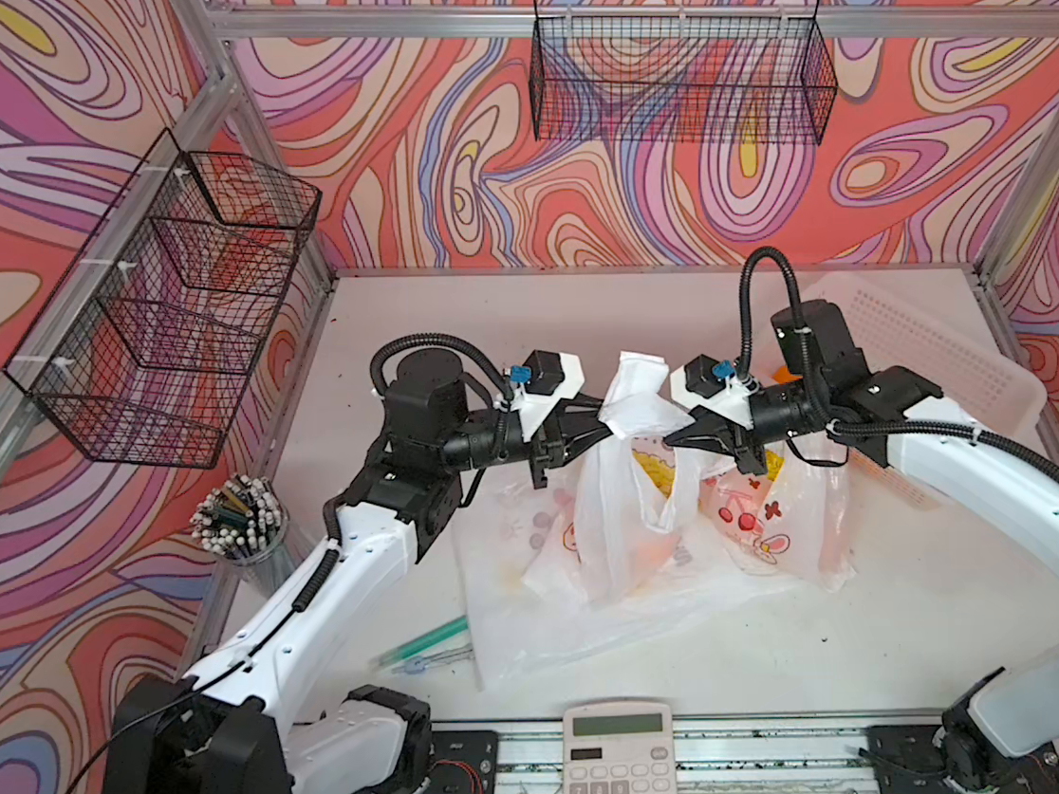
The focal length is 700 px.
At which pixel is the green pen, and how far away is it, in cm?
(451, 638), 83.4 cm
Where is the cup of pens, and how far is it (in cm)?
(233, 519), 76.8 cm
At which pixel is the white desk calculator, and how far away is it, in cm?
(621, 765), 73.3 cm
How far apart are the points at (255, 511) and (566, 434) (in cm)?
37.0
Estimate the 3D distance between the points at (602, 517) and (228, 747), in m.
0.42
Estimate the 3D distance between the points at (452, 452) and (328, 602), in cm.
19.0
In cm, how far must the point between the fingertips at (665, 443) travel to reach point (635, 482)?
5.3
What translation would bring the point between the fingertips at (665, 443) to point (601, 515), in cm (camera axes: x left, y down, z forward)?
7.0, 7.9, -0.1
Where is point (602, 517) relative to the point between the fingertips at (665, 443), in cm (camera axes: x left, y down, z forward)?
6.9, 8.1, 0.0
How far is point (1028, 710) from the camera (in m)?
0.58
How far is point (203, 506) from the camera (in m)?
0.75
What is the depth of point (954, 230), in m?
1.22
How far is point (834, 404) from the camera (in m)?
0.62
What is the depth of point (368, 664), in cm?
81.4
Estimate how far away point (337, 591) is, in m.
0.49
